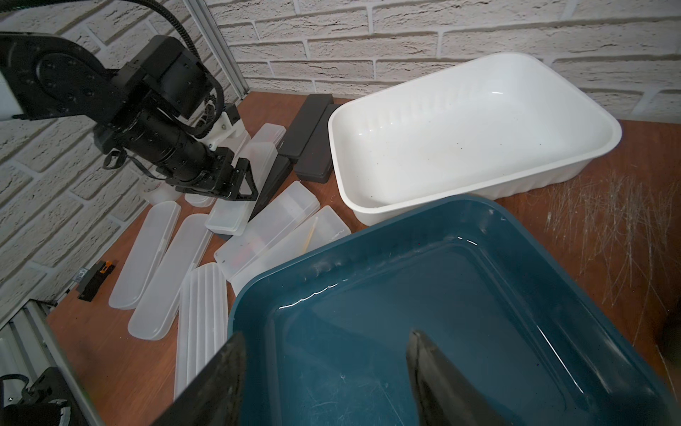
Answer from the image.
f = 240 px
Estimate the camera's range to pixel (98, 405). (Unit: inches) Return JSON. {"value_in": 14.0}
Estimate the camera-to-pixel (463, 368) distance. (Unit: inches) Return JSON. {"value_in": 10.1}
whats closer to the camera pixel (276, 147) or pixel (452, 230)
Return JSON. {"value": "pixel (452, 230)"}
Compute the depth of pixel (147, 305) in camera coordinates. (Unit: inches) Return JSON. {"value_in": 16.2}
